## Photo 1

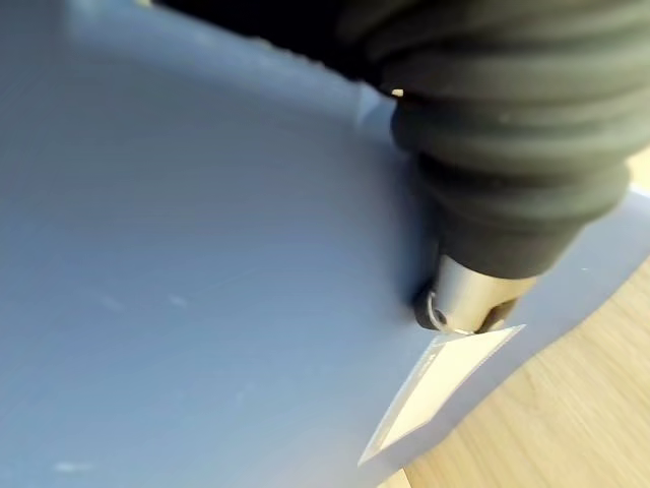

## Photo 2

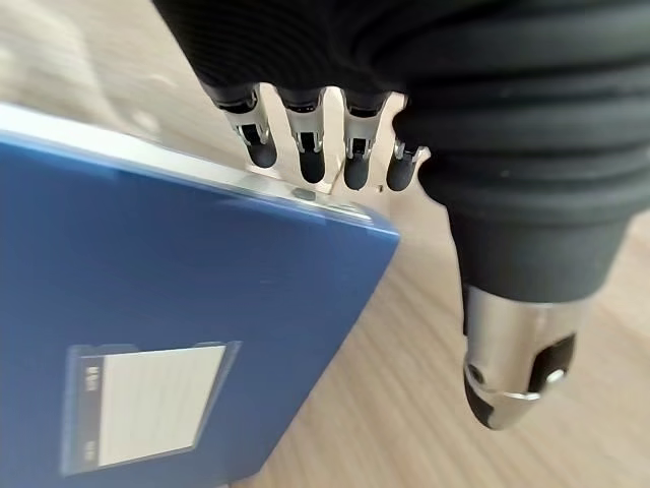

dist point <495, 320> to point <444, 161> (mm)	35
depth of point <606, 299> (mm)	137
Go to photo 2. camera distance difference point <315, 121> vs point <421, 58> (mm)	95
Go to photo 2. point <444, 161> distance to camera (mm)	58
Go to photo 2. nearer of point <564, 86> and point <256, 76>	point <564, 86>
